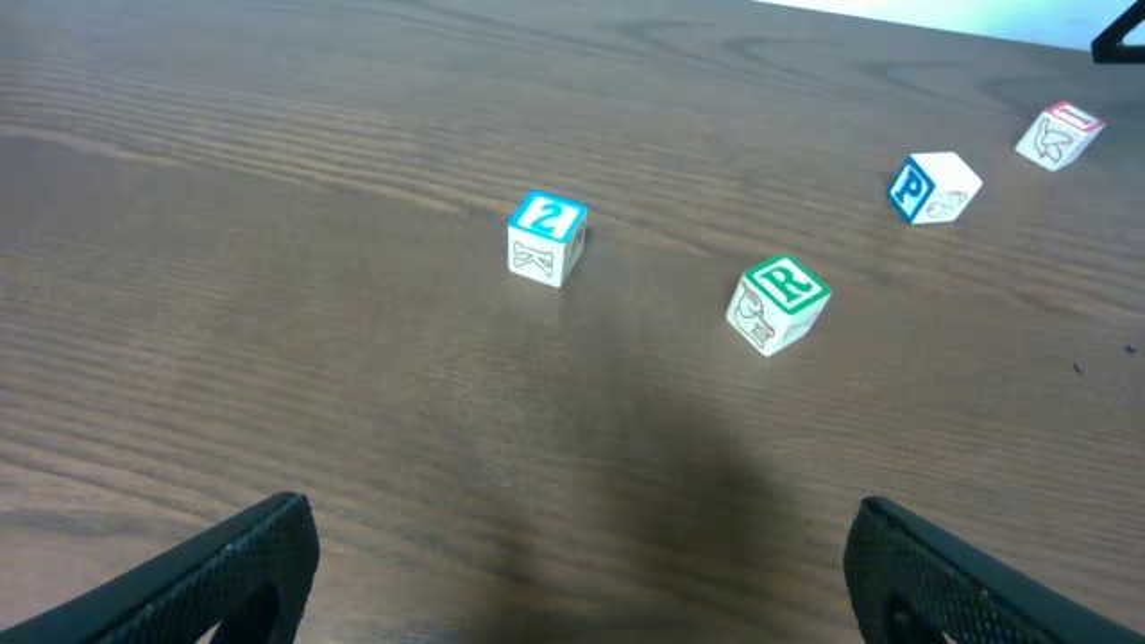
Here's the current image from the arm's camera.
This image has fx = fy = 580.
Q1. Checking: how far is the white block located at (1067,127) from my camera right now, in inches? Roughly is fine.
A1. Roughly 15 inches

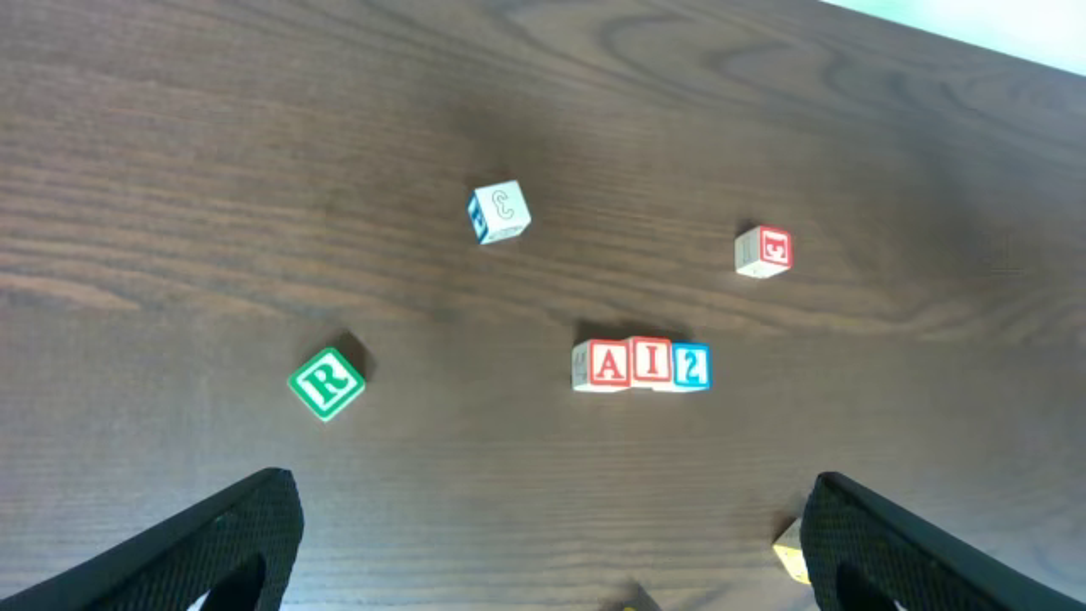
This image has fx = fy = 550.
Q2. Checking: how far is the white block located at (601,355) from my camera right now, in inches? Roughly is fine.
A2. Roughly 14 inches

